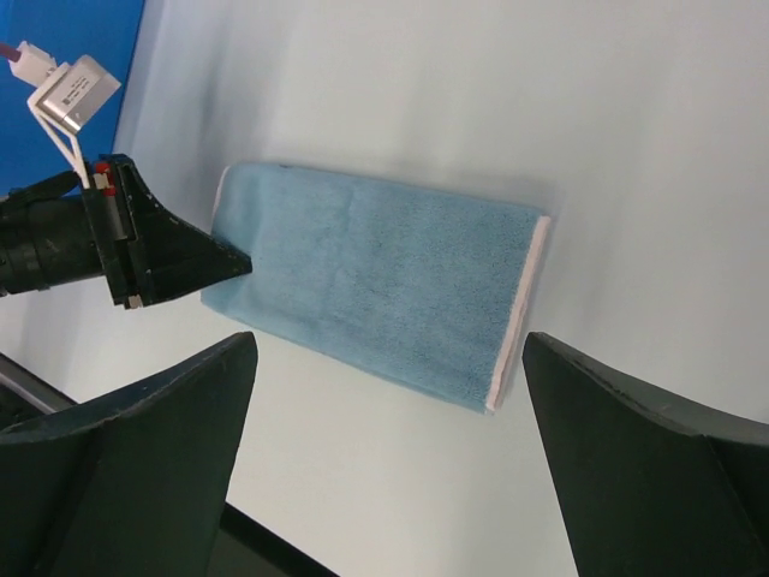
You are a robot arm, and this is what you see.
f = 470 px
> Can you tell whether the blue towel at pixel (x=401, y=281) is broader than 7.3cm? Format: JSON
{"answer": true}
